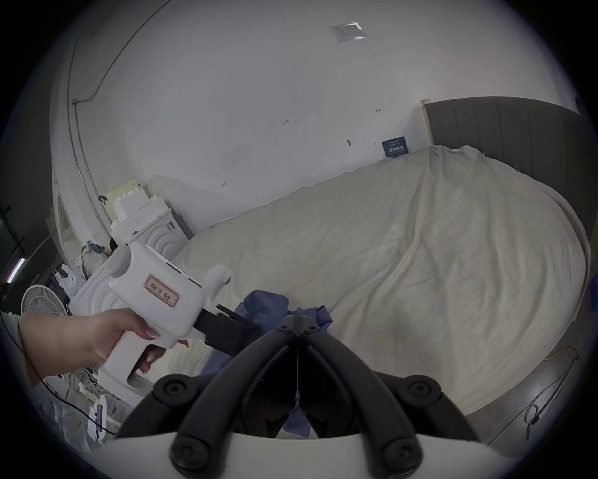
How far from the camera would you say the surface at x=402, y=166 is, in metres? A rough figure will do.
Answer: approximately 0.75 metres
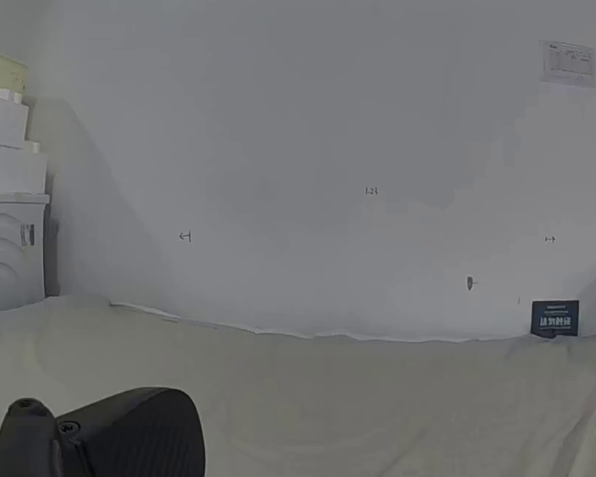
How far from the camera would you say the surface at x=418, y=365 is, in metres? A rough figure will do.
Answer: approximately 0.99 metres
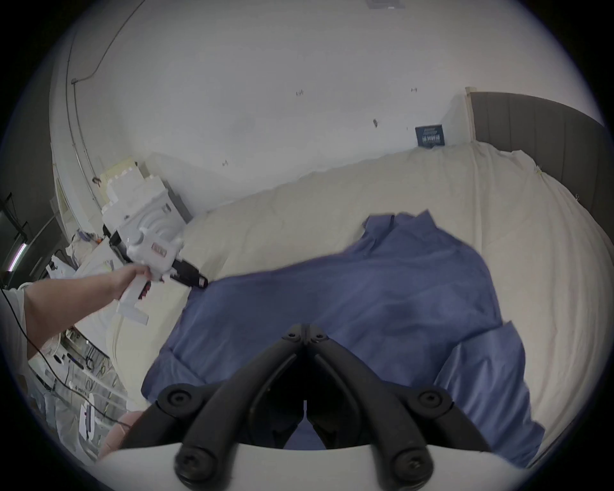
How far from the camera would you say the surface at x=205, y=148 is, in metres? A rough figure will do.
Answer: approximately 1.03 metres
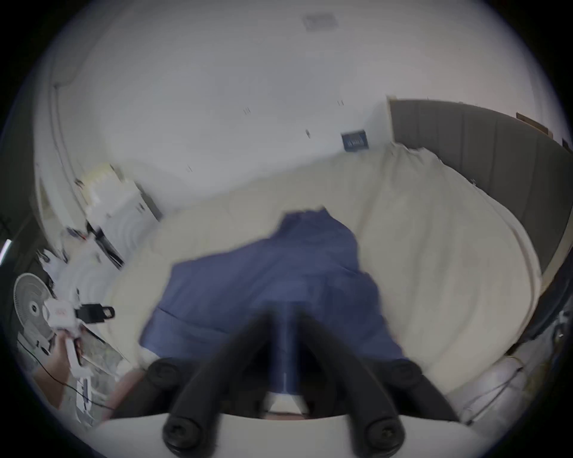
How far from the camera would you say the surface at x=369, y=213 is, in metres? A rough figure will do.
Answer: approximately 0.46 metres
